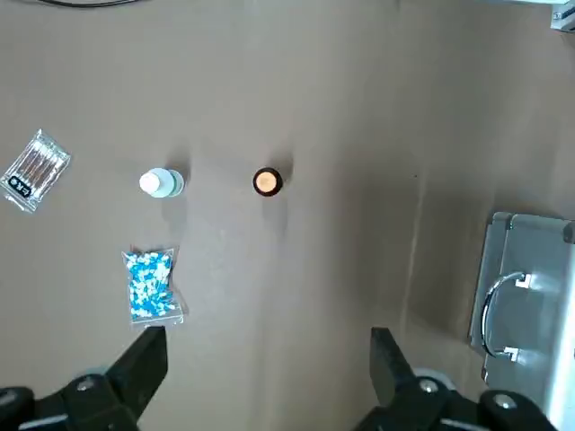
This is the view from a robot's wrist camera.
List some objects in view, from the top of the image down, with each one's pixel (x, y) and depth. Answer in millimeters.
- black and beige bottle: [267, 181]; 504 mm
- white bottle: [157, 182]; 507 mm
- silver foil packet: [25, 183]; 595 mm
- metal box: [523, 322]; 427 mm

